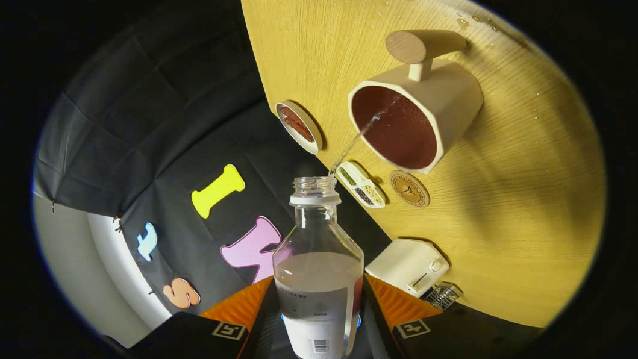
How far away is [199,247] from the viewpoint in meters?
0.753

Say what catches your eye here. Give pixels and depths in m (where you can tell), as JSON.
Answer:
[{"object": "bottle", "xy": [317, 274], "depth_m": 0.100}, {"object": "counter", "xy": [534, 214]}]

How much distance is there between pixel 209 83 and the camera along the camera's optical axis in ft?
2.419

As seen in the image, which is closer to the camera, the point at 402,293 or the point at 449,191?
the point at 402,293

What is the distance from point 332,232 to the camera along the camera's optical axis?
0.118 metres

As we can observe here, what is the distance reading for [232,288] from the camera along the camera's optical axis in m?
0.683

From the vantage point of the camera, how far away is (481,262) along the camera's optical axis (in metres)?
0.266

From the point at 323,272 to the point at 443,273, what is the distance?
1.370 feet

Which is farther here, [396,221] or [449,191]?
[396,221]

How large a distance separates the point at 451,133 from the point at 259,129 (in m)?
0.935

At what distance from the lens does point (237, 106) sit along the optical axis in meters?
0.955

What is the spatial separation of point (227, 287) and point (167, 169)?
2.690ft

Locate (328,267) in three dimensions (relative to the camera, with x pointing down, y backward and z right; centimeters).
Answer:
(5.8, -10.3, 0.5)

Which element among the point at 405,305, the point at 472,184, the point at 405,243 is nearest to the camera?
the point at 405,305

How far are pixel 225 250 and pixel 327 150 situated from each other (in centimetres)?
63.9

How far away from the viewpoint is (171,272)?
2.367 feet

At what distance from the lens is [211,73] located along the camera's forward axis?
69.4 cm

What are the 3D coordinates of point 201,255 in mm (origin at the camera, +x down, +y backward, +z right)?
(388, -741, -555)
